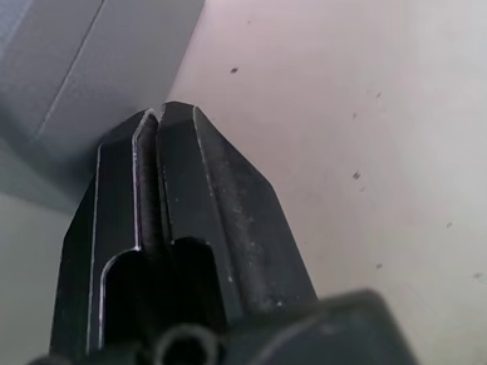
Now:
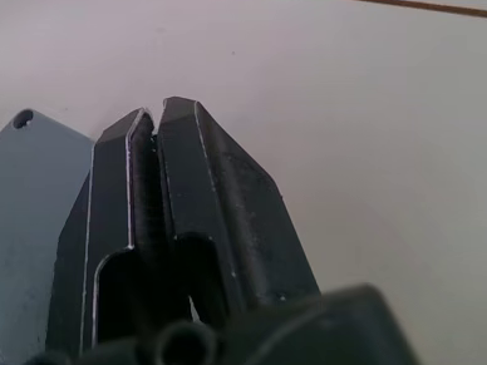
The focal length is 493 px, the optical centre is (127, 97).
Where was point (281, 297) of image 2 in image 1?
on the gripper
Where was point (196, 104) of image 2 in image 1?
on the gripper
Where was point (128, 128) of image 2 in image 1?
on the gripper
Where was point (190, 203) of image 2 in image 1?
on the gripper
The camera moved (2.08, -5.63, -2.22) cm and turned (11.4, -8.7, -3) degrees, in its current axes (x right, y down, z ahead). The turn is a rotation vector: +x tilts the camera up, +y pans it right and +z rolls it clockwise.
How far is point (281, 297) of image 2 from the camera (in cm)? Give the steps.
Same point in image 1: it moves with the camera, so can't triangulate
Estimated depth: about 6.0 cm
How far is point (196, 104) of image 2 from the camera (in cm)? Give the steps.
Same point in image 1: it moves with the camera, so can't triangulate
Estimated depth: about 8.9 cm
